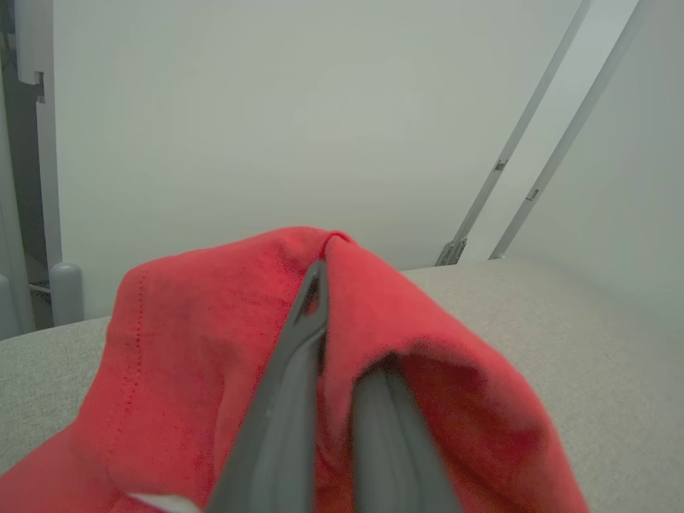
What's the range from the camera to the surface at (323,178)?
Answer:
687 mm
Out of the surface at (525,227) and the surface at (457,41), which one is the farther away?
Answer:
the surface at (525,227)
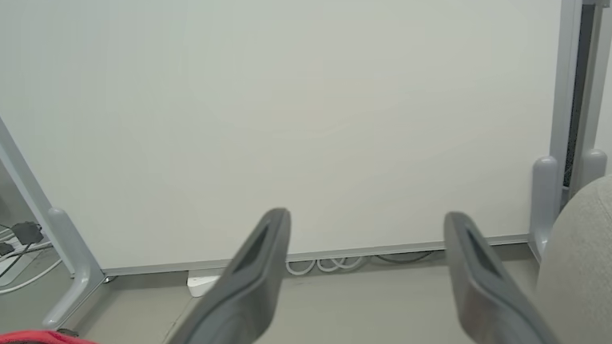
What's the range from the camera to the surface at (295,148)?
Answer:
698 mm
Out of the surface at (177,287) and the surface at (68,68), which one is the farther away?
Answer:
the surface at (177,287)
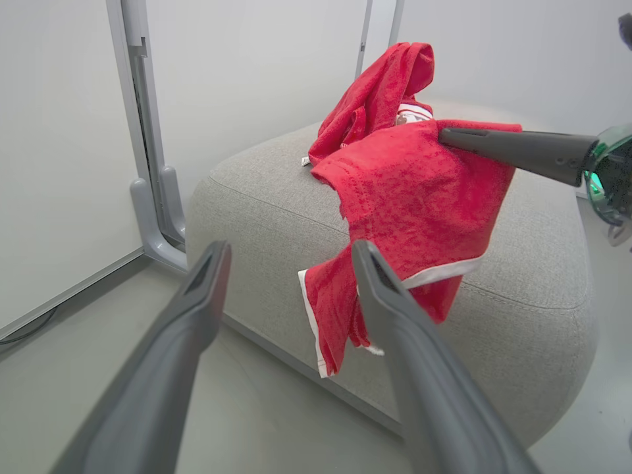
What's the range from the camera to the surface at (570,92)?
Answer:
1049 mm
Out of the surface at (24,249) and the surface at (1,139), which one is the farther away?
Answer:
the surface at (24,249)
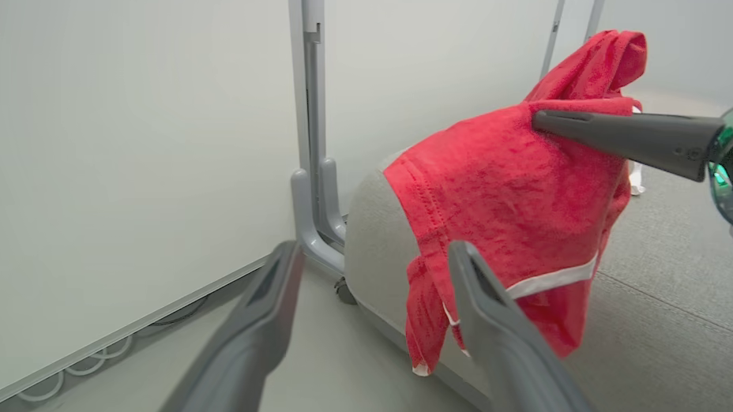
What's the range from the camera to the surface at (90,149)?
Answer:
512 mm
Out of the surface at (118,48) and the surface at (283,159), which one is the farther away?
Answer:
the surface at (283,159)
